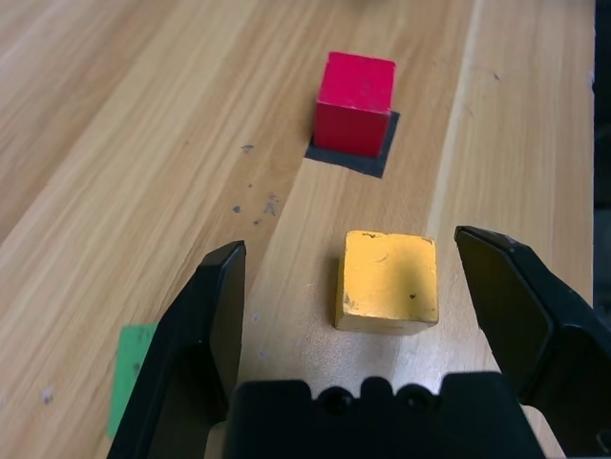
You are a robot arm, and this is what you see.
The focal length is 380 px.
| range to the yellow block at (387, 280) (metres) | 0.16 |
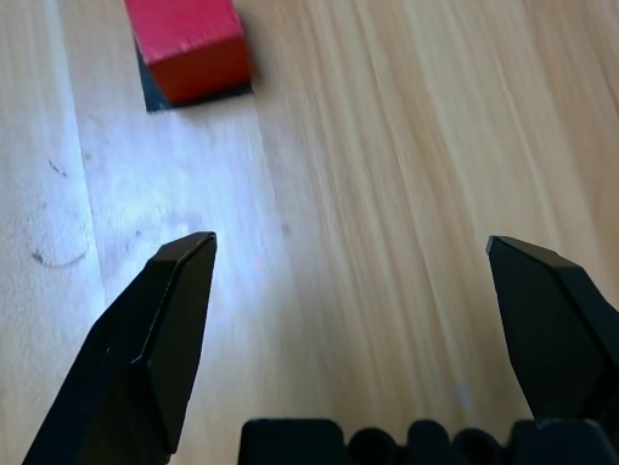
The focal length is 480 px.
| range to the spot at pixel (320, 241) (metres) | 0.21 |
